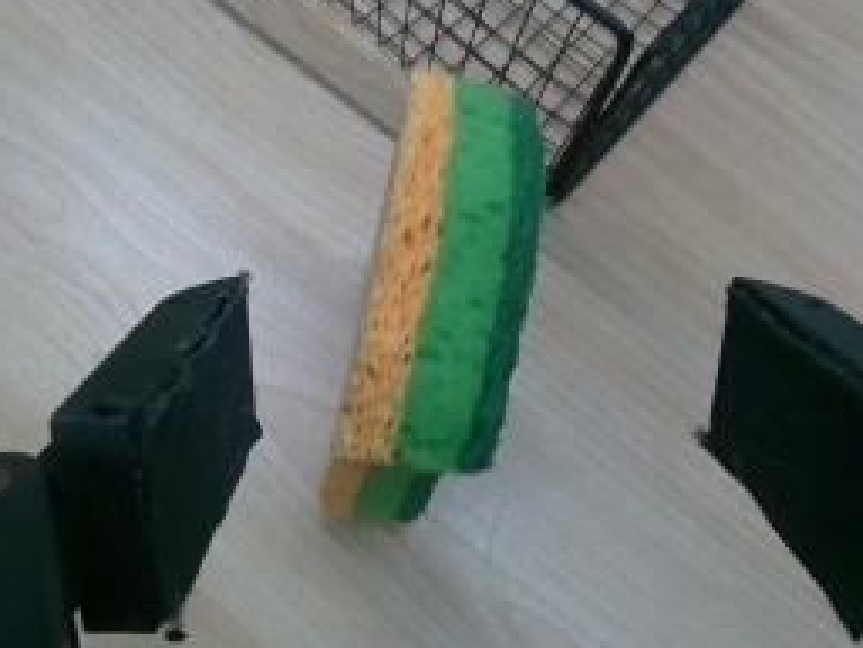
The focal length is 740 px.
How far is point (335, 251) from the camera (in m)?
0.230
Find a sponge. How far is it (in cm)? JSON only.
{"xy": [456, 248], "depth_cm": 12.1}
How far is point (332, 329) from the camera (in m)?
0.219
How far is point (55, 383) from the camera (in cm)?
20.2
